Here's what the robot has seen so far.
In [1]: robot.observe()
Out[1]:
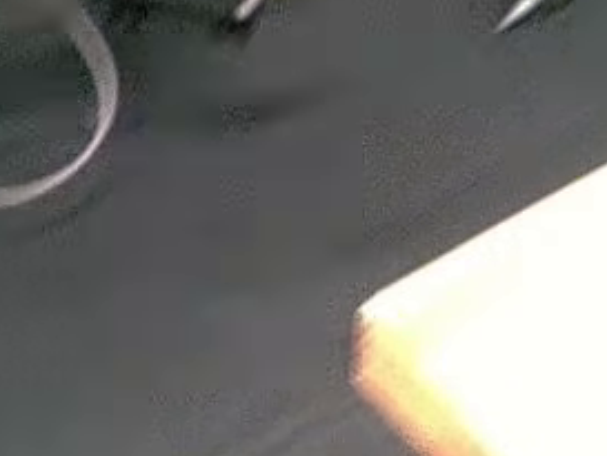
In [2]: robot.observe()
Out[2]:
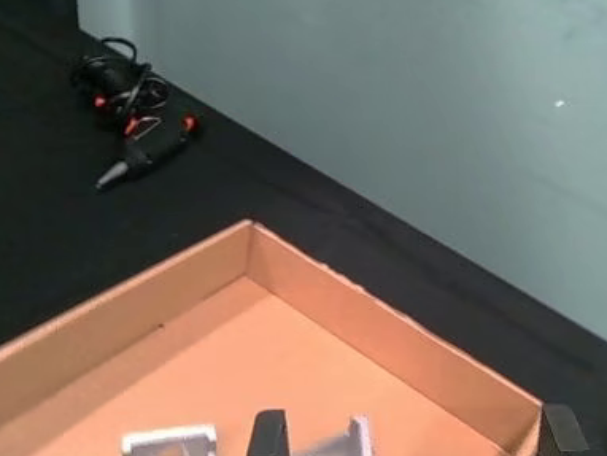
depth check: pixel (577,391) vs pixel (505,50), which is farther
pixel (505,50)
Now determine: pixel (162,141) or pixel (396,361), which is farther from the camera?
pixel (162,141)
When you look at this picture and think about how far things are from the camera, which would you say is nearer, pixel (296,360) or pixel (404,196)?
pixel (296,360)
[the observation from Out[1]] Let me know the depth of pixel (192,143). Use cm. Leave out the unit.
38.5
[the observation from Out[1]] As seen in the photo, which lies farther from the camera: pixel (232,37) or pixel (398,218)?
pixel (398,218)
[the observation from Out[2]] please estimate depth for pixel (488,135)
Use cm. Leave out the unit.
70.2
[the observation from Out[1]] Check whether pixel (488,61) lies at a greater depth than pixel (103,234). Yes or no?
yes
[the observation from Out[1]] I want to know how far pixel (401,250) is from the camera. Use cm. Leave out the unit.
34.7
